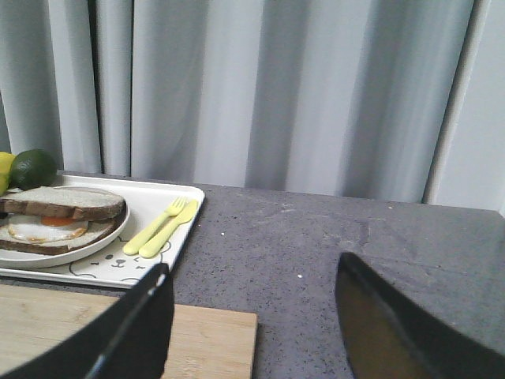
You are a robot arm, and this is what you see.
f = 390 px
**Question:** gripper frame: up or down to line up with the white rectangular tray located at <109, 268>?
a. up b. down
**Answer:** b.

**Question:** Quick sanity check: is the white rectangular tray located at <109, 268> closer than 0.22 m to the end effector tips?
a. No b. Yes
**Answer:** a.

